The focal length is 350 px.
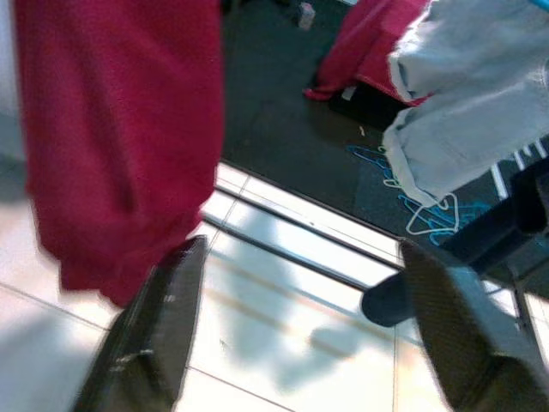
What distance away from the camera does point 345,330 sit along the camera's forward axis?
856mm

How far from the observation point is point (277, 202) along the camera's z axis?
1070 mm

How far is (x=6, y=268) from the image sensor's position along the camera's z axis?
27.79 inches

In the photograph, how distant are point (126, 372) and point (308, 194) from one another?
1.071 metres

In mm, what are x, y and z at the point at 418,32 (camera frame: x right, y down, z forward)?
(195, -229, 467)

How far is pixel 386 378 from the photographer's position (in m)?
0.808

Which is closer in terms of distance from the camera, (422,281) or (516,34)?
(422,281)

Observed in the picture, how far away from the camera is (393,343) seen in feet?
2.871

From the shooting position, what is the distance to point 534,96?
0.376m

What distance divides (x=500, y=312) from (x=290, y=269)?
0.862m

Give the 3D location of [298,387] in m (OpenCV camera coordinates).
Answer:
(0.052, 0.402, 0.732)

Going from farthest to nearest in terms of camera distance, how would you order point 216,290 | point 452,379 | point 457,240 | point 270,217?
point 270,217 > point 216,290 > point 457,240 > point 452,379

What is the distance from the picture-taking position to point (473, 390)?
7.3 cm

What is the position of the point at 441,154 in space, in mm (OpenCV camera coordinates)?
(219, -59, 451)

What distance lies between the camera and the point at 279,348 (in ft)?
2.541

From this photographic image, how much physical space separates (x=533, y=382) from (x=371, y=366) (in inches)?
33.85

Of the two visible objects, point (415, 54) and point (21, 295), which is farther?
point (21, 295)

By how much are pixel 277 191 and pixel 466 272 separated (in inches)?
40.21

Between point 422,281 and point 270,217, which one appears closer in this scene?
point 422,281

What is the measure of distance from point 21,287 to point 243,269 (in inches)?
18.48

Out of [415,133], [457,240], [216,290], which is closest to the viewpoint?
[415,133]

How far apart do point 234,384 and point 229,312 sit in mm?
153

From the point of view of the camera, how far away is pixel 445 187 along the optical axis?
1.547 ft
